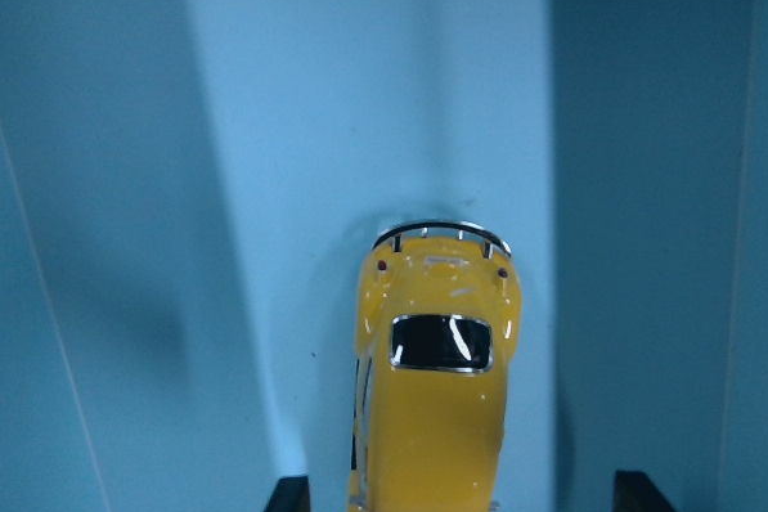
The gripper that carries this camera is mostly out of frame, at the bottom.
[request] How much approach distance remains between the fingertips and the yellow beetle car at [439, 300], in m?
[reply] about 0.007 meters
